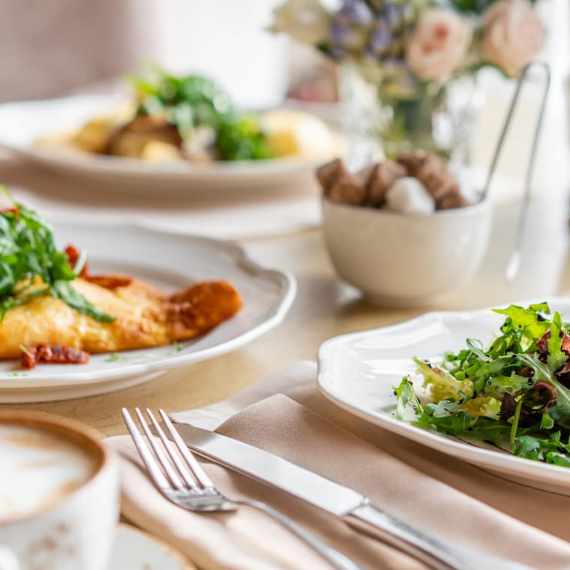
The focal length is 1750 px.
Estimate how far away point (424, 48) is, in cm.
111.9
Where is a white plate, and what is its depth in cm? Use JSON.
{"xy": [113, 169], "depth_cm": 120.2}
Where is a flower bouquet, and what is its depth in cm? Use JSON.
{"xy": [411, 40], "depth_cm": 112.7}
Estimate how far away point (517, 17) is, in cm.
111.6
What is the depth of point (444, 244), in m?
0.984
